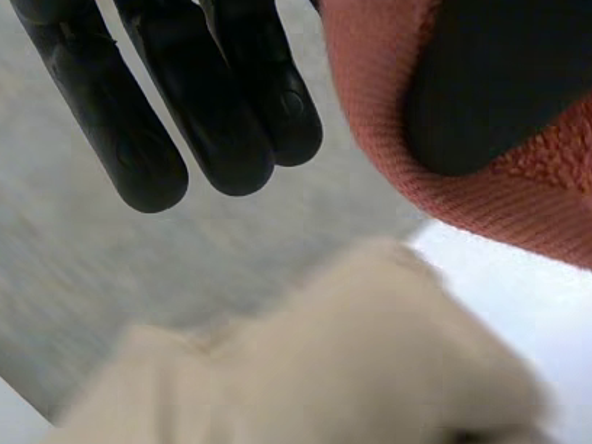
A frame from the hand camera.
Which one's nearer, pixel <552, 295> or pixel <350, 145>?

Pixel <552, 295>.

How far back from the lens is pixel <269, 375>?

About 0.258 m.

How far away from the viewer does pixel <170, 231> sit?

About 0.601 m.

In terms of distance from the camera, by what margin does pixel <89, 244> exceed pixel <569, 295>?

About 0.197 m.

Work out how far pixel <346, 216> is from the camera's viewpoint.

About 0.641 m.

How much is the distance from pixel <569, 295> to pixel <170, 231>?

About 0.386 m.

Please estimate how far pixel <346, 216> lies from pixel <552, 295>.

About 0.277 m.

